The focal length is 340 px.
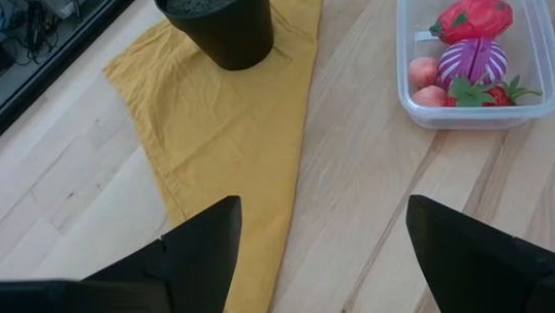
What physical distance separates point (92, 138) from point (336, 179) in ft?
0.988

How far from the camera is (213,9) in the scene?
1.090 ft

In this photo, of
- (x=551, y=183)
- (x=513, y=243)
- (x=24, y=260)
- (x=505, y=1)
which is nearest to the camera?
(x=513, y=243)

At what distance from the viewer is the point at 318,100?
351 millimetres

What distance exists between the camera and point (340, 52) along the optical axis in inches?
14.61

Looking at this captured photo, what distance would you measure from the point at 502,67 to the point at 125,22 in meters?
0.496

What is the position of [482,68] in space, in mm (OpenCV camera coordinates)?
(174, -75, 272)

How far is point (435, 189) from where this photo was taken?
0.277 metres

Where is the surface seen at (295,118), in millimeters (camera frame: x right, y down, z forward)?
(19, -39, 343)

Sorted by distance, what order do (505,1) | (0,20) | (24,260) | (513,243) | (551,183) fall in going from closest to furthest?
1. (513,243)
2. (551,183)
3. (505,1)
4. (24,260)
5. (0,20)

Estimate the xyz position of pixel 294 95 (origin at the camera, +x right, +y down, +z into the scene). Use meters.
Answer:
(0.019, -0.065, 0.356)

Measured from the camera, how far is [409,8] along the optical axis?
325mm

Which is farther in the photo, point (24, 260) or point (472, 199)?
point (24, 260)

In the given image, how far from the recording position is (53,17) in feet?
6.601

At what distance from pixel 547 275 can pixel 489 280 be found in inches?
0.46

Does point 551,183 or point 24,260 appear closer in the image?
point 551,183

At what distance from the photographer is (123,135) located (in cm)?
40.3

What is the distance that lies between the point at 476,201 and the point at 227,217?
24.8 centimetres

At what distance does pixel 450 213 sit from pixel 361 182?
0.213m

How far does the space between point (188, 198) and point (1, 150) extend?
29.5 centimetres

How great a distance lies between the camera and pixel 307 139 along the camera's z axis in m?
0.332

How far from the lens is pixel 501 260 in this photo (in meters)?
0.062

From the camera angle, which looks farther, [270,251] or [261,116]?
[261,116]
